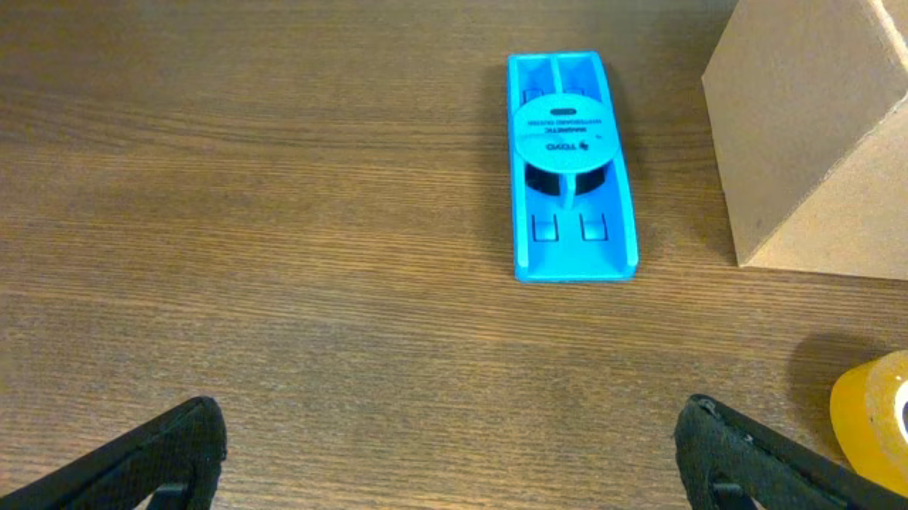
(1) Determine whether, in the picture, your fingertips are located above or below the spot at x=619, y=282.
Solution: Below.
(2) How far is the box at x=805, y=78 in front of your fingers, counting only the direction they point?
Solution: About 11.4 centimeters.
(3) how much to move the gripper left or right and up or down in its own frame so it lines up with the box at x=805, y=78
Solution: Right 13.2 centimeters, then up 5.7 centimeters.
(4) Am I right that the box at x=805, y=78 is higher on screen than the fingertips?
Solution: Yes.
